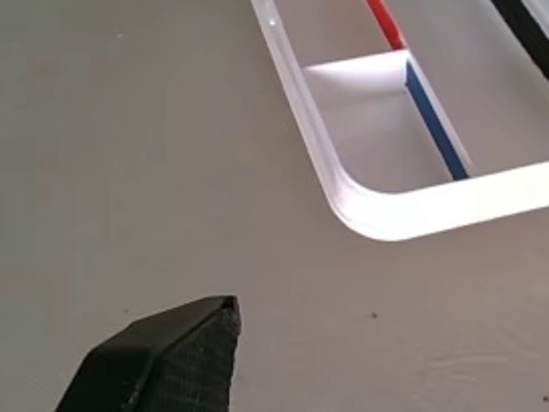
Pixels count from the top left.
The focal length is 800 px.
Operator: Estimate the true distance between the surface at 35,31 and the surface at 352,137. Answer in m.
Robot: ~0.124 m
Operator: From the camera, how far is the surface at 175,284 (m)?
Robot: ~0.235 m
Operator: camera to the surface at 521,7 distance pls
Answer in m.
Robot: ~0.273 m
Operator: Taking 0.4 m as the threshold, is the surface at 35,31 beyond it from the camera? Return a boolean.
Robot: False
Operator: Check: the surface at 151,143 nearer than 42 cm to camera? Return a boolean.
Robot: True
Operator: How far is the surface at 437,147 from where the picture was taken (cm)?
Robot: ~25.9 cm
